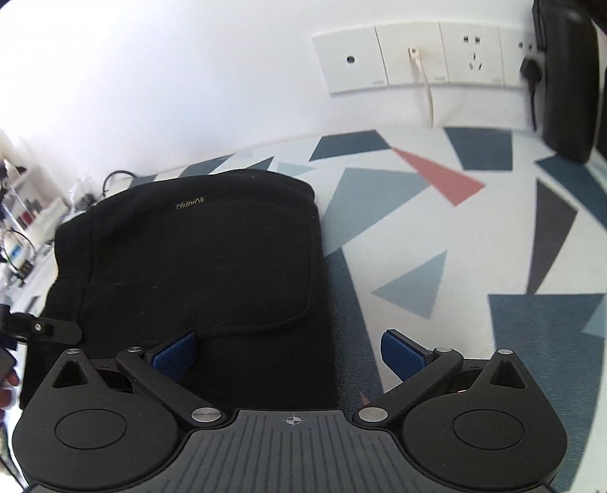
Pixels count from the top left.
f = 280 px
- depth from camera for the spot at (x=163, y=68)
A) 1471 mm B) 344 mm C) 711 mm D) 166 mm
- B
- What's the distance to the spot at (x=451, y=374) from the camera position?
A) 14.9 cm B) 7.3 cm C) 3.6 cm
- B
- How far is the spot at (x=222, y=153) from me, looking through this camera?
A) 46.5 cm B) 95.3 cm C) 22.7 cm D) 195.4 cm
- A
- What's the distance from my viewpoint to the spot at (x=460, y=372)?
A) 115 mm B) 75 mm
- B
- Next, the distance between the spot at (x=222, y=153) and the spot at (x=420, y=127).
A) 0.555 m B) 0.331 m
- B
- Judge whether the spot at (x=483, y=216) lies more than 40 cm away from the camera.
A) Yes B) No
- B
